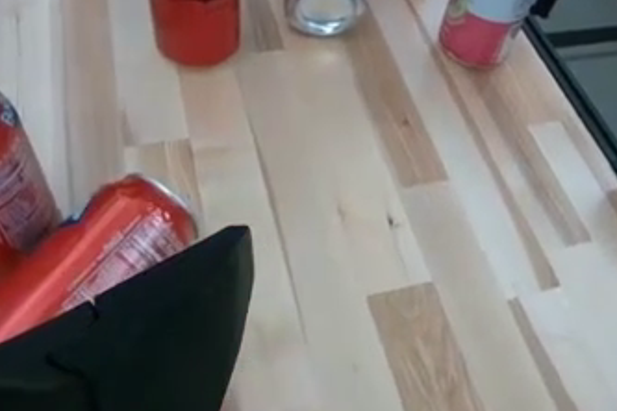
1. How far off are the gripper fingertips from the red canned beverage at 132,228?
(1) 15.5 inches (2) 9.6 inches (3) 25.0 inches
(2)
